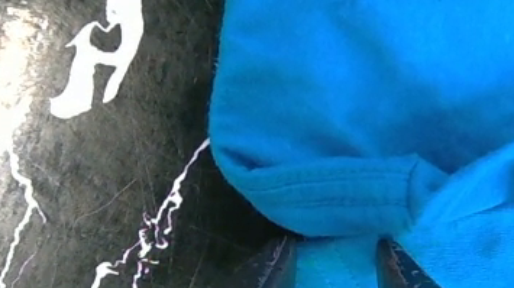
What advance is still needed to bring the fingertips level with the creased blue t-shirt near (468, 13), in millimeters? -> 46 mm
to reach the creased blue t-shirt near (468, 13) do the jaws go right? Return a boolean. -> True
